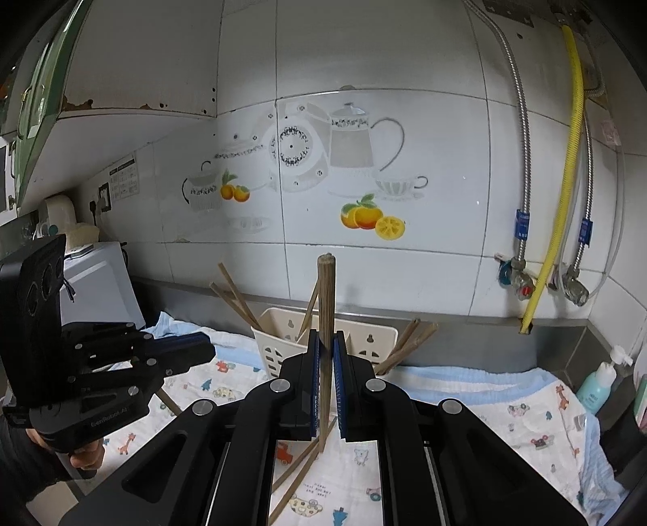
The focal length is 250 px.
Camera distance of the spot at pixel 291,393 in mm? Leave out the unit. 76
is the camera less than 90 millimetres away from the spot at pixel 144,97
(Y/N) N
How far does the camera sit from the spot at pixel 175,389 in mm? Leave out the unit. 379
